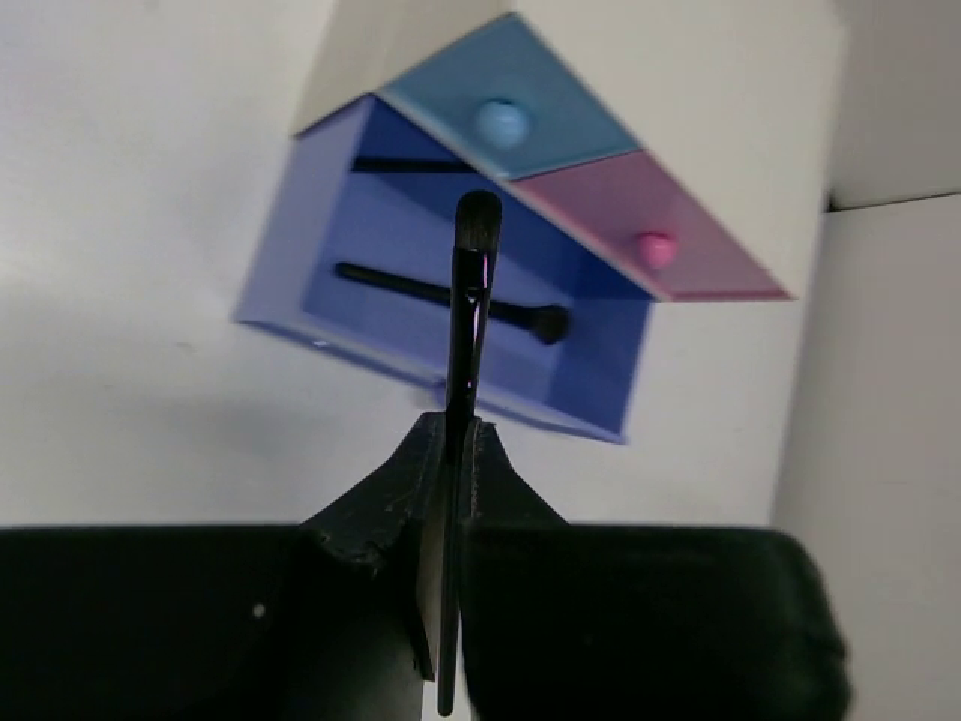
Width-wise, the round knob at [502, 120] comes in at 0.020 meters.
